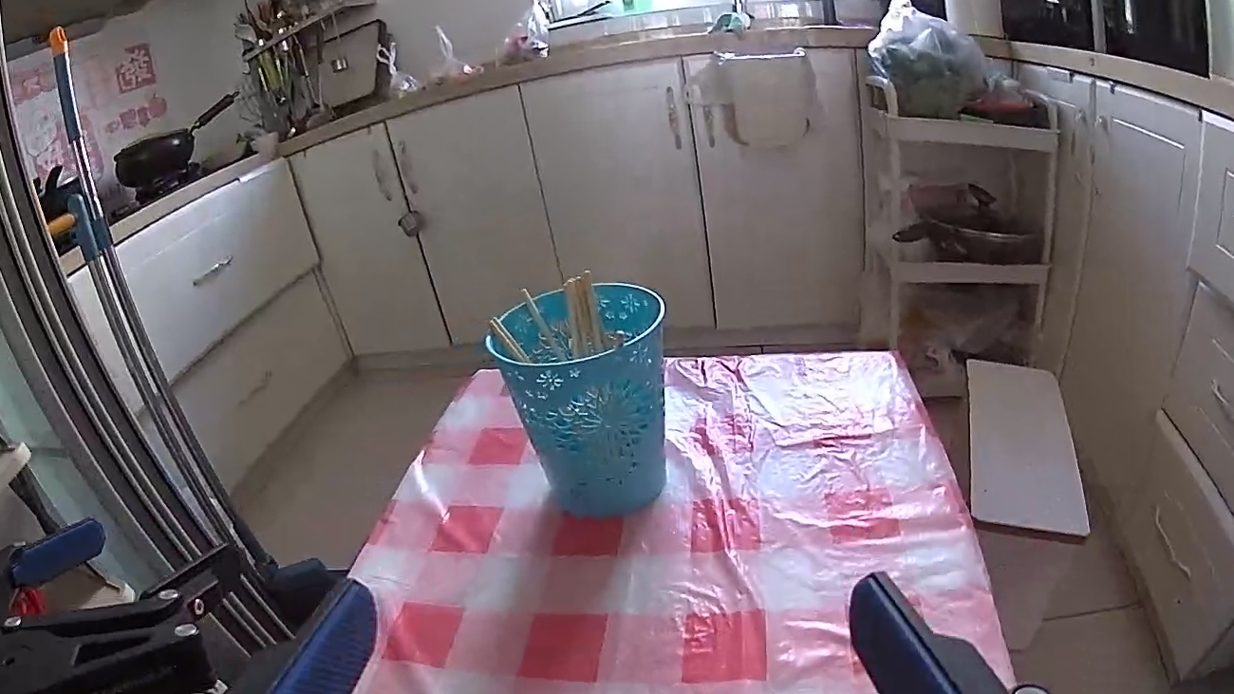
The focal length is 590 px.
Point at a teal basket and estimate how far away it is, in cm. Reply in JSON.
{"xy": [595, 413], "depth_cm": 41.2}
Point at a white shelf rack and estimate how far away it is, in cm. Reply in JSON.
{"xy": [896, 134], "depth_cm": 85.1}
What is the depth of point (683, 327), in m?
1.463
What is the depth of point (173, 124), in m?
1.380
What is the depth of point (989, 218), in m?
0.953
